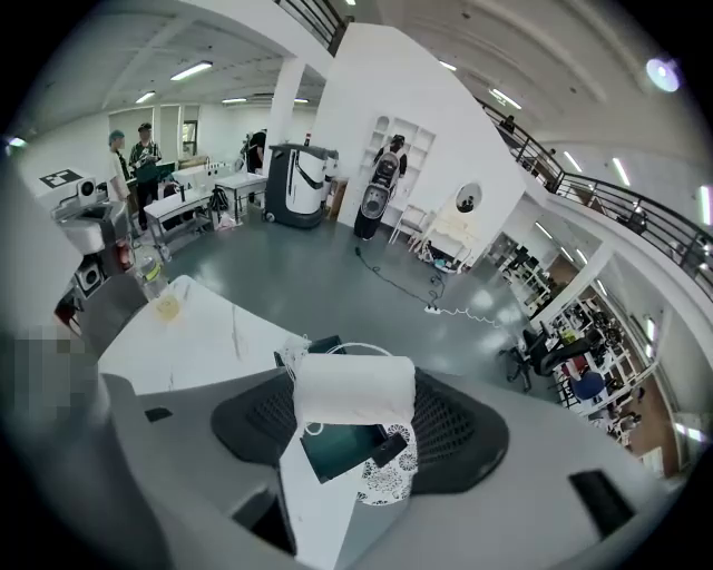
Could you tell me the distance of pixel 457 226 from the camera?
2567 millimetres

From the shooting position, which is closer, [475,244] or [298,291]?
[298,291]

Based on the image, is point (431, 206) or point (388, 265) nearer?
point (388, 265)

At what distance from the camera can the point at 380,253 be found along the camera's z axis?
241.8 cm

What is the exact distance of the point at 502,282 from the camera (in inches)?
153.53

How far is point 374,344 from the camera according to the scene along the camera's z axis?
4.384 feet

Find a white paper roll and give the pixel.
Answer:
(354, 393)

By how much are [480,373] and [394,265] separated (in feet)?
5.520

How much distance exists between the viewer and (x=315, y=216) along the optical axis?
2238 mm

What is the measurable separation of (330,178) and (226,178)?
1543mm

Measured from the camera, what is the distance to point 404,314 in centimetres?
168.8

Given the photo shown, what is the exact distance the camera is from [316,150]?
163.5 cm

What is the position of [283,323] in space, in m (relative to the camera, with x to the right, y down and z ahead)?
(-0.569, 0.272, 1.201)

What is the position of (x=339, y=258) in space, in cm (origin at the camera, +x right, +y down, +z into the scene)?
(-23.4, -34.4, 199.8)

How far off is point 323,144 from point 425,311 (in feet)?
10.264

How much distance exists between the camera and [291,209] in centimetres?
199.0

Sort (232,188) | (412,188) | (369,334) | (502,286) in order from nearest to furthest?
(369,334), (232,188), (412,188), (502,286)

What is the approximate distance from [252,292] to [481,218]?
3.620 m
